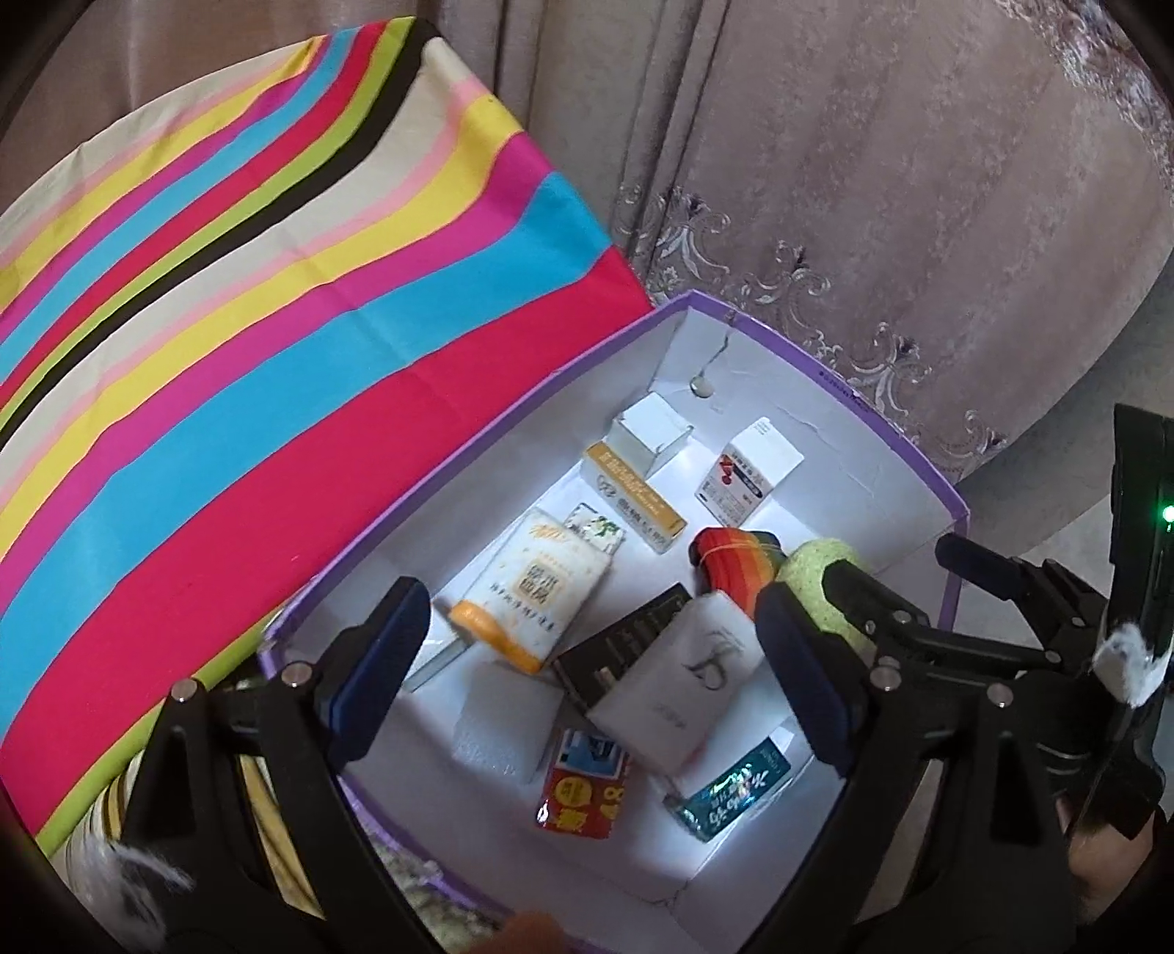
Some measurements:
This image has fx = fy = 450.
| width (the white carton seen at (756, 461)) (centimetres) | 4.0 |
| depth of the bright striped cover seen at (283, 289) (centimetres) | 23.1 |
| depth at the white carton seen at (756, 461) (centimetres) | 26.7 |
